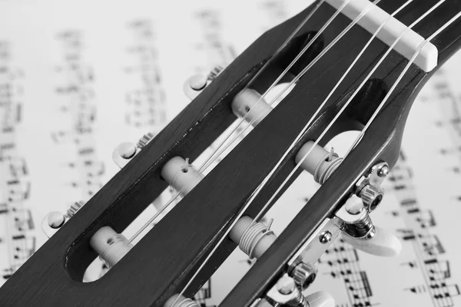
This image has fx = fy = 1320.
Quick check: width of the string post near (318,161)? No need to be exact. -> 12 millimetres.
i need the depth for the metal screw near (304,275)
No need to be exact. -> 442 millimetres.
